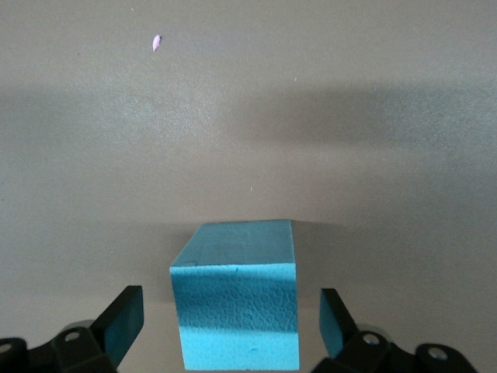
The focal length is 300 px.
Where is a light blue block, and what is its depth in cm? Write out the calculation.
Location: (238, 310)
Endpoints: (175, 299), (297, 294)
Span in pixels = sqrt((297 - 175)^2 + (299 - 294)^2) = 122 px
Actual span ≈ 5.8 cm
Distance = focal length * actual span / span in pixels = 300 * 5.8 / 122 = 14.3 cm
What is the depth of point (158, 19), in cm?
17.3
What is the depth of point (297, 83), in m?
0.175
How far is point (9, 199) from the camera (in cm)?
20.9
